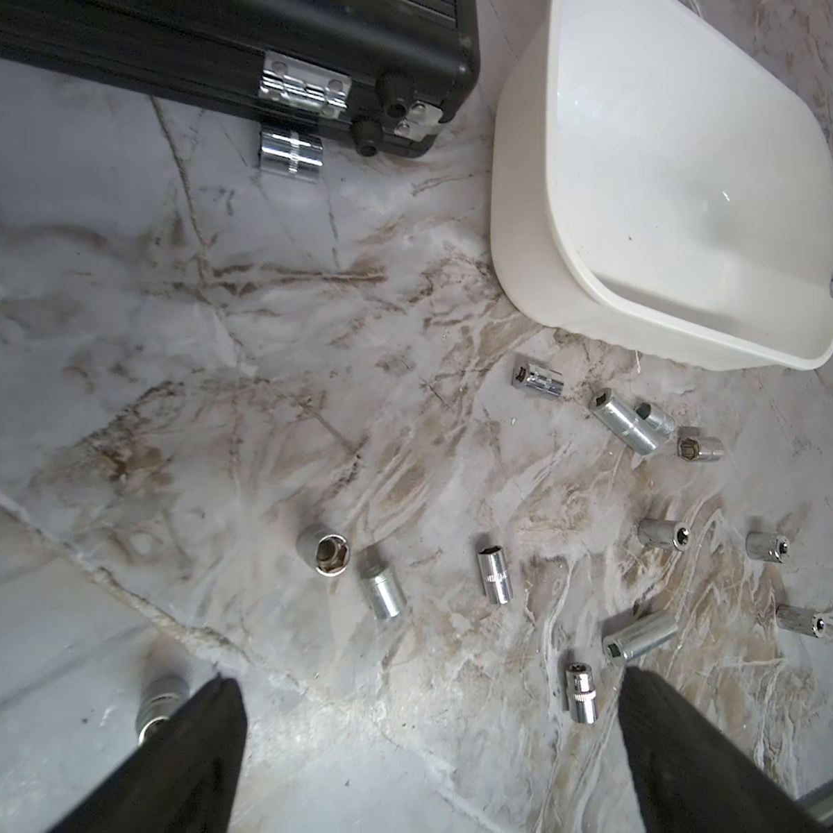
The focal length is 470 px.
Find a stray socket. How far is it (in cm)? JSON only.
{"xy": [290, 151], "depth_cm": 20.0}
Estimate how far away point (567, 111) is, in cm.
28.9
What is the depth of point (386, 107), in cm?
18.6
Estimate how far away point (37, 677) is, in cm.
16.2
